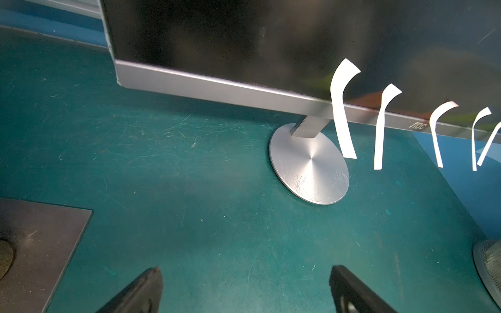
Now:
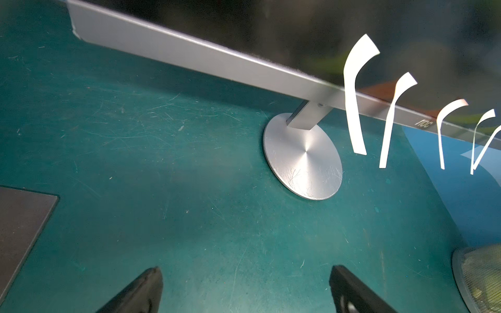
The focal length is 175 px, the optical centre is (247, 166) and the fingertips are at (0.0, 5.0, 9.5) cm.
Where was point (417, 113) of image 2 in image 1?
[409, 117]
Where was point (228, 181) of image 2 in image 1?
[238, 191]
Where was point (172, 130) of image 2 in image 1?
[186, 147]
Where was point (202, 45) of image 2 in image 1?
[211, 81]
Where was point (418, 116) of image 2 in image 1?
[410, 119]
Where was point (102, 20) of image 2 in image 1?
[138, 72]
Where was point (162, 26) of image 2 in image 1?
[180, 71]
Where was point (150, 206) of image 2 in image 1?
[169, 216]
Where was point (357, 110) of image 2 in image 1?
[346, 121]
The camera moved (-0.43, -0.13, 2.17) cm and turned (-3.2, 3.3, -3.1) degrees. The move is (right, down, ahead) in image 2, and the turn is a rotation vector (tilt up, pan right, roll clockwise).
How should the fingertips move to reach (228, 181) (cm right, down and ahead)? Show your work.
In image 1: (238, 191)
Lens distortion: small
Corrected for the turn = (238, 191) rotated by (3.2, -3.3, 3.1) degrees = (227, 180)
Disparity in x = 227 - 228 = -1 px, too small to triangulate
Estimated depth ~ 28.2 cm
Right of the camera = (x - centre x) * depth / focal length = (228 - 247) * 28.2 / 175 = -3.1 cm
Down from the camera = (y - centre y) * depth / focal length = (181 - 166) * 28.2 / 175 = 2.4 cm
From the fingertips = (right, down, depth) - fingertips = (-3.1, 2.4, 28.2) - (0.0, 5.0, 9.5) = (-3.1, -2.6, 18.7) cm
Is that point where the fingertips would close? no
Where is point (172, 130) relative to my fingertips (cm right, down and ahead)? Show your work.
In image 1: (186, 147)
Lens distortion: small
Corrected for the turn = (186, 147) rotated by (3.2, -3.3, 3.1) degrees = (175, 133)
Disparity in x = 175 - 172 = 3 px, too small to triangulate
Estimated depth ~ 28.1 cm
Right of the camera ~ -12.1 cm
Down from the camera ~ -5.4 cm
From the fingertips = (right, down, depth) - fingertips = (-12.1, -5.4, 28.1) - (0.0, 5.0, 9.5) = (-12.1, -10.4, 18.6) cm
Is that point where the fingertips would close? no
